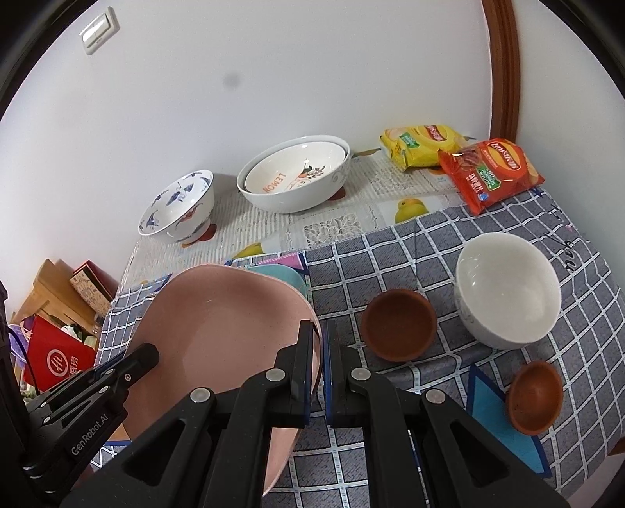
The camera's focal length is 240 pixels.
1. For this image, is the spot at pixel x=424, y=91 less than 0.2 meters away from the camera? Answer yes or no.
no
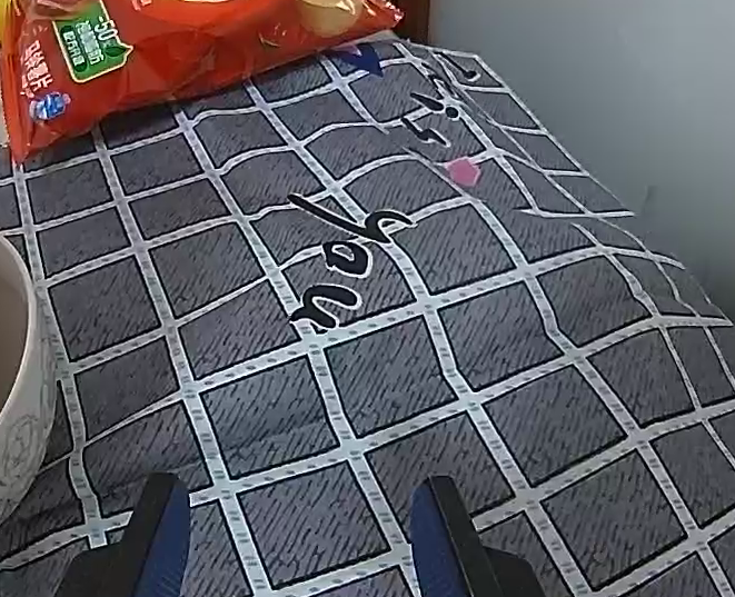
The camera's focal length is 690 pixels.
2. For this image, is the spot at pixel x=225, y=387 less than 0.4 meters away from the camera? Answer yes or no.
yes
